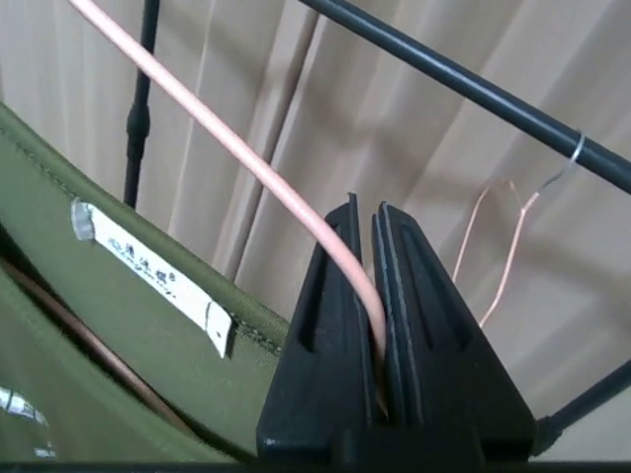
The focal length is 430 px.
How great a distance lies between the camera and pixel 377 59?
0.664m

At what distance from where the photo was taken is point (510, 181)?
675 mm

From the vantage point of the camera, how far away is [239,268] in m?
1.127

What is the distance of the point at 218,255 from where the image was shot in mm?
1121

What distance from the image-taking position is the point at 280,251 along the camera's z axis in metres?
1.013

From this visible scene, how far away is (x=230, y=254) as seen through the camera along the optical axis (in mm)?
1096

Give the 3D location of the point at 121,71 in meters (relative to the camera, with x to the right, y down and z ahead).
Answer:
(-0.438, -0.374, 0.984)

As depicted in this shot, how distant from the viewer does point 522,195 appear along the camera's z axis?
67.4 centimetres

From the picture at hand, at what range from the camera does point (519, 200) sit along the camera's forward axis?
2.234ft

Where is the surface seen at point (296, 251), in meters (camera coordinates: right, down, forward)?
(-0.042, 0.035, 0.982)

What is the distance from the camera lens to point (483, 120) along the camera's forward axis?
0.637 meters

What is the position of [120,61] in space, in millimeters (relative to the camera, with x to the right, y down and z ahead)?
(-435, -393, 971)
